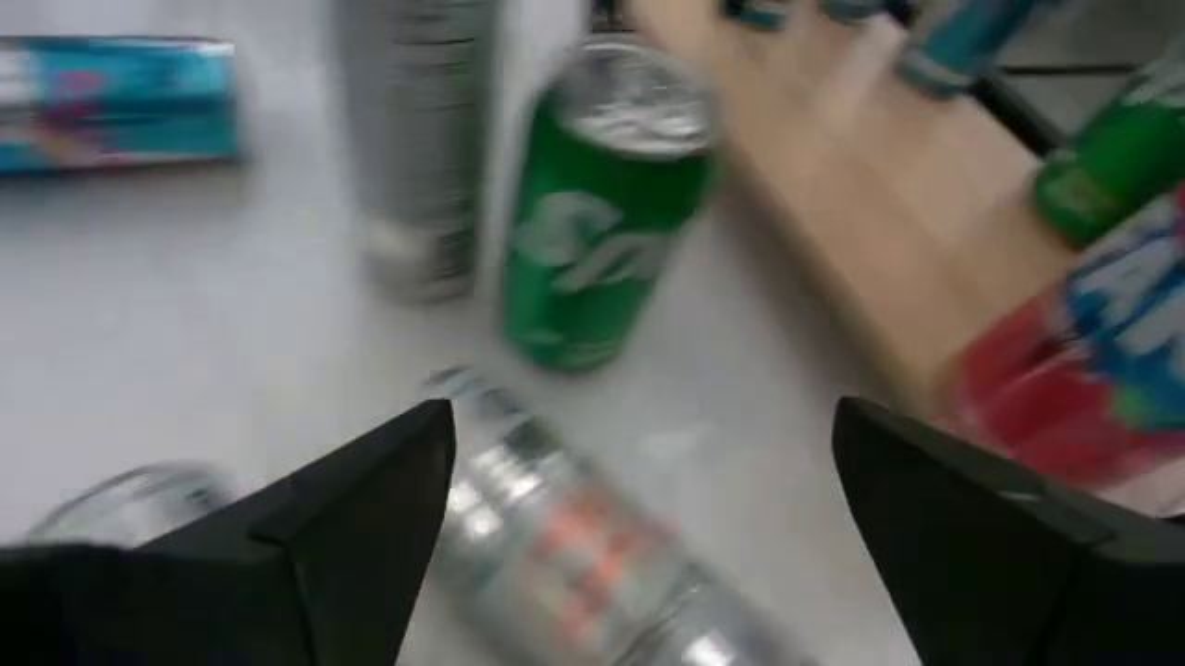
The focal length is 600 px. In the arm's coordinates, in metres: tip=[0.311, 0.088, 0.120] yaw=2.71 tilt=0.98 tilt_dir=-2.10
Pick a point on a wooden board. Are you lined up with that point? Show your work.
Wooden board: at (891, 169)
Spot straight below the gripper: (588, 553)
Gap right in the picture ≈ 0.166 m
Gap up in the picture ≈ 0.213 m
Picture right, in the arm's axes = (cos(yaw), sin(yaw)) = (cos(2.71), sin(2.71)) = (-0.908, 0.418)
Picture up, in the arm's axes = (-sin(yaw), cos(yaw)) = (-0.418, -0.908)
Move = gap right · picture right + gap up · picture up = 0.166 · (-0.908, 0.418) + 0.213 · (-0.418, -0.908) = (-0.240, -0.124) m
New position = tip + move = (0.311, 0.088) + (-0.240, -0.124) = (0.071, -0.036) m
Distance to move = √((-0.240)² + (-0.124)²) = 0.270 m
Lined up (within 0.02 m)? 0.270 ≥ 0.02, so no
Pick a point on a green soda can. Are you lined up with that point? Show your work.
Green soda can: at (1117, 167)
Spot straight below the gripper: (588, 553)
Gap right in the picture ≈ 0.248 m
Gap up in the picture ≈ 0.181 m
Picture right, in the arm's axes = (cos(yaw), sin(yaw)) = (cos(2.71), sin(2.71)) = (-0.908, 0.418)
Picture up, in the arm's axes = (-sin(yaw), cos(yaw)) = (-0.418, -0.908)
Move = gap right · picture right + gap up · picture up = 0.248 · (-0.908, 0.418) + 0.181 · (-0.418, -0.908) = (-0.301, -0.061) m
New position = tip + move = (0.311, 0.088) + (-0.301, -0.061) = (0.010, 0.027) m
Distance to move = √((-0.301)² + (-0.061)²) = 0.307 m
Lined up (within 0.02 m)? 0.307 ≥ 0.02, so no
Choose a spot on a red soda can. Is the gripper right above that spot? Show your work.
Red soda can: at (1067, 380)
Spot straight below the gripper: (588, 553)
Gap right in the picture ≈ 0.144 m
Gap up in the picture ≈ 0.048 m
Picture right, in the arm's axes = (cos(yaw), sin(yaw)) = (cos(2.71), sin(2.71)) = (-0.908, 0.418)
Picture up, in the arm's axes = (-sin(yaw), cos(yaw)) = (-0.418, -0.908)
Move = gap right · picture right + gap up · picture up = 0.144 · (-0.908, 0.418) + 0.048 · (-0.418, -0.908) = (-0.151, 0.017) m
New position = tip + move = (0.311, 0.088) + (-0.151, 0.017) = (0.160, 0.105) m
Distance to move = √((-0.151)² + 0.017²) = 0.152 m
Lined up (within 0.02 m)? 0.152 ≥ 0.02, so no
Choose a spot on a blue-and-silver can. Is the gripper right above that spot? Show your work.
Blue-and-silver can: at (113, 100)
Spot straight below the gripper: (588, 553)
Gap right in the picture ≈ -0.196 m
Gap up in the picture ≈ 0.165 m
Picture right, in the arm's axes = (cos(yaw), sin(yaw)) = (cos(2.71), sin(2.71)) = (-0.908, 0.418)
Picture up, in the arm's axes = (-sin(yaw), cos(yaw)) = (-0.418, -0.908)
Move = gap right · picture right + gap up · picture up = -0.196 · (-0.908, 0.418) + 0.165 · (-0.418, -0.908) = (0.109, -0.232) m
New position = tip + move = (0.311, 0.088) + (0.109, -0.232) = (0.420, -0.144) m
Distance to move = √(0.109² + (-0.232)²) = 0.256 m
Lined up (within 0.02 m)? 0.256 ≥ 0.02, so no
